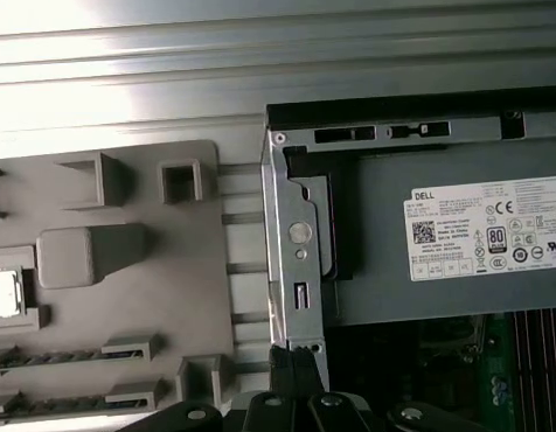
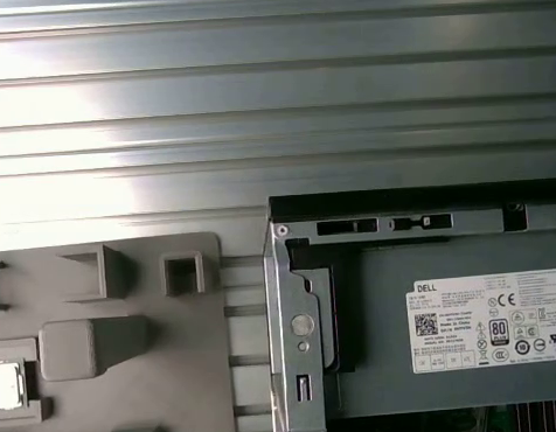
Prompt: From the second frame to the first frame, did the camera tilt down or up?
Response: down

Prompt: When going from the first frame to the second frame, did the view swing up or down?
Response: up

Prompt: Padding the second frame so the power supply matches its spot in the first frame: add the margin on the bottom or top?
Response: bottom

